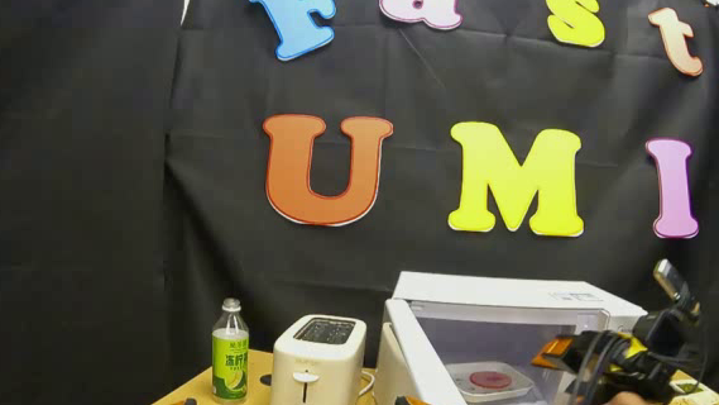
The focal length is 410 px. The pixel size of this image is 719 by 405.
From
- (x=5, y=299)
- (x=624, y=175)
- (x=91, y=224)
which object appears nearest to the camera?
(x=5, y=299)

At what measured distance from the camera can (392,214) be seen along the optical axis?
92.2 centimetres

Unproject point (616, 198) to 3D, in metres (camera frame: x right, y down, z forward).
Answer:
(0.638, -0.024, 0.858)

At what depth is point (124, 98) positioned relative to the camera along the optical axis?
78.2cm

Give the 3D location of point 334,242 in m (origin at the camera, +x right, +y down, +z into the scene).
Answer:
(-0.057, 0.103, 0.917)

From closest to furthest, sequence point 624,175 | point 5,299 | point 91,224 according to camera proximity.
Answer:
point 5,299
point 91,224
point 624,175

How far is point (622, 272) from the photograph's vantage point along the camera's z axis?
2.739 feet

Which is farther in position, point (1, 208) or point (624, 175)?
point (624, 175)

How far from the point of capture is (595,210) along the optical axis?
0.87 m

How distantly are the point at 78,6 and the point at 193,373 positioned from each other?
1075mm

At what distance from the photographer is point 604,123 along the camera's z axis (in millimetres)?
887

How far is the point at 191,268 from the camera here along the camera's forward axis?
3.022ft

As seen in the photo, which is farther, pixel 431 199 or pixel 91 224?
pixel 431 199

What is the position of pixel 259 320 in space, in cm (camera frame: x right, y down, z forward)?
(-23.8, 32.5, 91.7)

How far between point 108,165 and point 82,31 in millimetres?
357

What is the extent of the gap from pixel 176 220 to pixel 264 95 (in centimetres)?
42.1

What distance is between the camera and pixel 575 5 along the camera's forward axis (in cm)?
92.1

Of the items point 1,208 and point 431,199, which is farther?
point 431,199

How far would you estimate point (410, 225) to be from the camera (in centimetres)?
91.7

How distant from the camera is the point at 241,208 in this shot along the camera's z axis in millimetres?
926

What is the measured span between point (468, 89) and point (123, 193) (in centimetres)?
85.9

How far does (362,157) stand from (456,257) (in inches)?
13.41

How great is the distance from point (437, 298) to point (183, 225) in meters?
0.67
